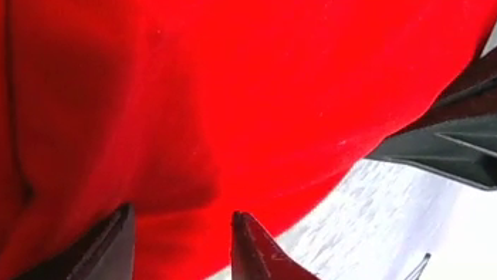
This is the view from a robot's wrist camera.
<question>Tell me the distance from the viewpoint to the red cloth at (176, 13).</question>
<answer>approx. 4.3 inches</answer>
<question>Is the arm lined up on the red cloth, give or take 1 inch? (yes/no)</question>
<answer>no</answer>
